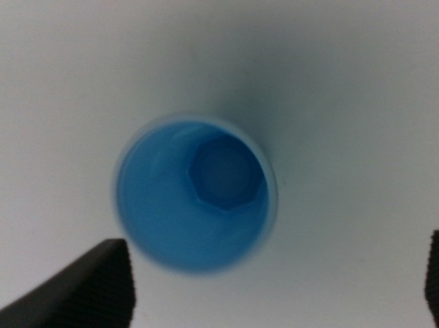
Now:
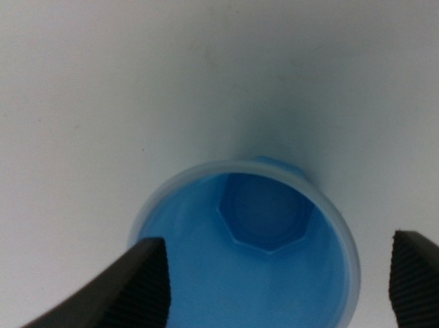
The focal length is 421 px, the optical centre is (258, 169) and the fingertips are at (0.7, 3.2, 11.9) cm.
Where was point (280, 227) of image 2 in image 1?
[235, 190]
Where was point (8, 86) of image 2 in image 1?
[29, 61]
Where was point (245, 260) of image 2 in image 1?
[204, 214]
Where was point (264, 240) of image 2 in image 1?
[222, 202]
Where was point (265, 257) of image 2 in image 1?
[220, 214]
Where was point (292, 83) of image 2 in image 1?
[254, 77]
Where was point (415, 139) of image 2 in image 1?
[343, 129]
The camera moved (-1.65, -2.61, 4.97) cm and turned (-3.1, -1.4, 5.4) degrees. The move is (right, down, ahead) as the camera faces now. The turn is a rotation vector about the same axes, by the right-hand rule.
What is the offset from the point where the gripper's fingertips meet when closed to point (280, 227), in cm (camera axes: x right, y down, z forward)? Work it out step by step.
Same point in image 1: (235, 190)
Lens distortion: small
With the camera's turn undone = (235, 190) rotated by (3.1, 1.4, -5.4) degrees = (246, 169)
Shift in y = 169 - 227 = -58 px
Pixels from centre = 169 - 169 = 0 px
Depth = (focal length * move down - pixels from centre * move ahead) / shift = (421 * (-2.61) - 0 * 4.97) / (-58) = (-1098.81 - 0) / (-58) = -1098.81 / (-58) = 18.9 cm
Right of the camera = (x - centre x) * depth / focal length = (280 - 258) * 18.9 / 421 = 1.0 cm
Down from the camera = (y - centre y) * depth / focal length = (227 - 169) * 18.9 / 421 = 2.6 cm
Offset = (right, down, depth) - fingertips = (1.0, 2.6, 18.9) - (0.7, 3.2, 11.9) = (0.3, -0.6, 7.0) cm
Between the fingers? no
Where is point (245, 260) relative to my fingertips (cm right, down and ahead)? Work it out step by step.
Same point in image 1: (204, 214)
Lens distortion: small
With the camera's turn undone = (204, 214) rotated by (3.1, 1.4, -5.4) degrees = (218, 195)
Shift in y = 195 - 260 = -65 px
Pixels from centre = 195 - 169 = 26 px
Depth = (focal length * move down - pixels from centre * move ahead) / shift = (421 * (-2.61) - 26 * 4.97) / (-65) = (-1098.81 - 129.22) / (-65) = -1228.03 / (-65) = 18.9 cm
Right of the camera = (x - centre x) * depth / focal length = (245 - 258) * 18.9 / 421 = -0.6 cm
Down from the camera = (y - centre y) * depth / focal length = (260 - 169) * 18.9 / 421 = 4.1 cm
Offset = (right, down, depth) - fingertips = (-0.6, 4.1, 18.9) - (0.7, 3.2, 11.9) = (-1.3, 0.9, 7.0) cm
Between the fingers? no
